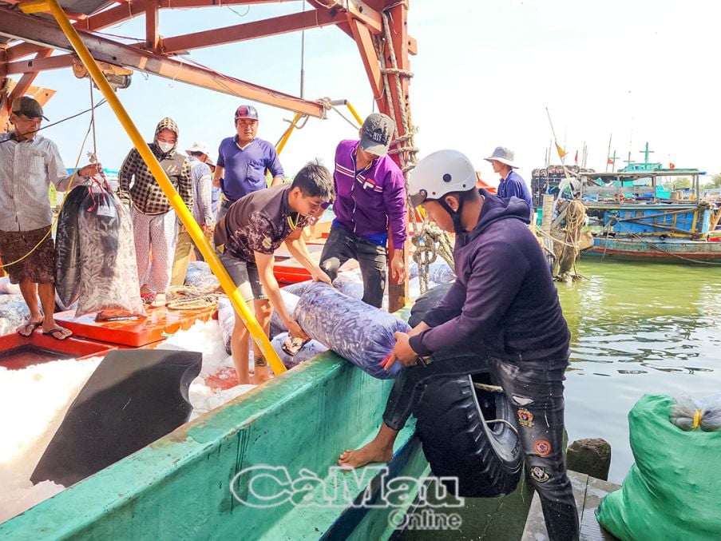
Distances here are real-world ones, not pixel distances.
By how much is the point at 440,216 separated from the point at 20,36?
2719mm

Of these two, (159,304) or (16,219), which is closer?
(16,219)

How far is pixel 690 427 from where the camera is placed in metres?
2.24

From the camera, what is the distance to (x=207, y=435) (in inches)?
58.2

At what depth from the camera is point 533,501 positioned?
276 cm

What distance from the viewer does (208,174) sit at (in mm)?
5016

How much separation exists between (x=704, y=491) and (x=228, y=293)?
255 cm

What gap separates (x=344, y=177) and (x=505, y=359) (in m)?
2.02

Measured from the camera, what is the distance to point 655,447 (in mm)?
2279

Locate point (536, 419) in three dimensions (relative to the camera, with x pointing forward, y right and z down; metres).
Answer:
(2.11, 0.79, 0.67)

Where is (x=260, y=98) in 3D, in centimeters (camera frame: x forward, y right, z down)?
(511, -111, -190)

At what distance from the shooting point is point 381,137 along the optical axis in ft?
10.7

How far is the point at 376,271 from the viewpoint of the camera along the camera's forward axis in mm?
3792

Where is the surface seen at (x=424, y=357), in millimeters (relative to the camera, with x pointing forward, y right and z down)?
(2219, 303, 414)

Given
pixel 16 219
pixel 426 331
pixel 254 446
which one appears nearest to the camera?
pixel 254 446

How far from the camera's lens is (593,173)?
20806 mm

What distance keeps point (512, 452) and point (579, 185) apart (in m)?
19.8

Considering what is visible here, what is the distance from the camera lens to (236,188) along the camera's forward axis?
450cm

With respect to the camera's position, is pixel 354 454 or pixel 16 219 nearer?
pixel 354 454

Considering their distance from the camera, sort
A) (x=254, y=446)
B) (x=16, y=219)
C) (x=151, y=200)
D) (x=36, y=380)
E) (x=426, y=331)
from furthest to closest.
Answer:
(x=151, y=200) > (x=16, y=219) > (x=36, y=380) > (x=426, y=331) > (x=254, y=446)

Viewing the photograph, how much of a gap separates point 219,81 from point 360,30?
1.82 meters

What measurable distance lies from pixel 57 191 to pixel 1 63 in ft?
9.22

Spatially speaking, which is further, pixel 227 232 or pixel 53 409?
pixel 227 232
